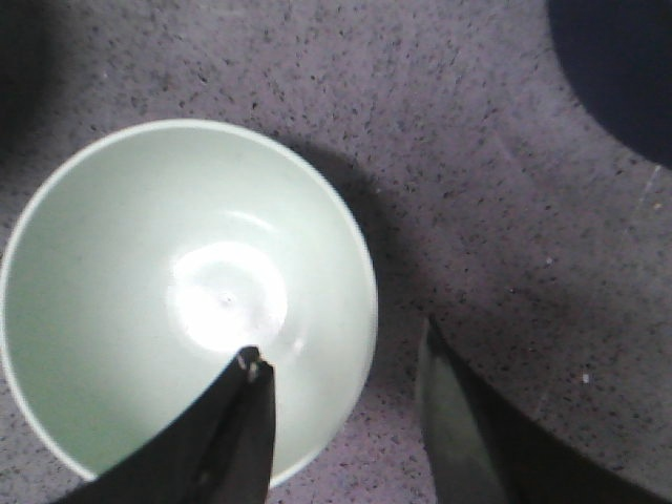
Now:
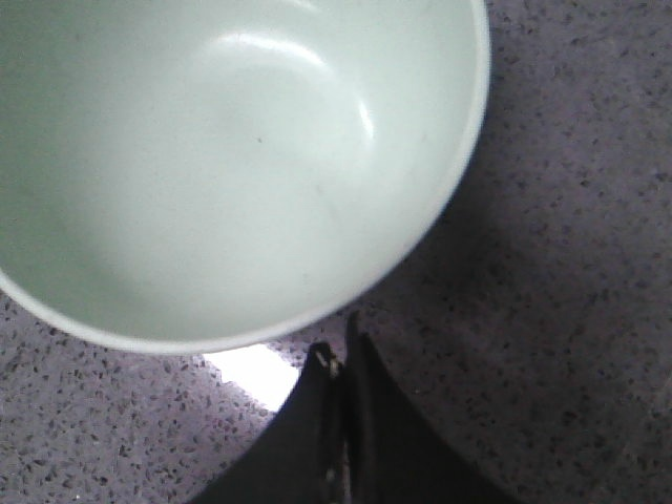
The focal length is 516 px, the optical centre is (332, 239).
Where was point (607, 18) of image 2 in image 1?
[466, 175]
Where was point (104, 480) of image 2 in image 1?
out of view
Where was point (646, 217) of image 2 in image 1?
[505, 324]
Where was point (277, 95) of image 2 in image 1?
[233, 266]
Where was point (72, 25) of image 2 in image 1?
[74, 265]
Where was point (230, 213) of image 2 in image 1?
[214, 363]
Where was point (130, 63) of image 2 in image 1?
[118, 267]
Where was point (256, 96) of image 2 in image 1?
[218, 268]
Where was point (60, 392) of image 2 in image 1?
out of view
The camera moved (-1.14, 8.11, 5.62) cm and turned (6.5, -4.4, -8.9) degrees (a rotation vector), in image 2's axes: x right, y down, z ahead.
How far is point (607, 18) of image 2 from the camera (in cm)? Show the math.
In image 1: (466, 175)
Lens distortion: small
Without the rotation = (466, 175) rotated by (-6.5, 4.4, 8.9) degrees = (512, 258)
Disparity in y = 258 − 18 = 240 px
Pixels from centre = 258 − 239 = 19 px
Depth = (focal length × move down − pixels from centre × move ahead) / disparity = (516 × 8.11 − 19 × 5.62) / 240 = (4184.76 − 106.78) / 240 = 4077.98 / 240 = 17.0 cm
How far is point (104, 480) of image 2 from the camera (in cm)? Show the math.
In image 1: out of view, so can't triangulate
Depth by eye ≈ 15.9 cm
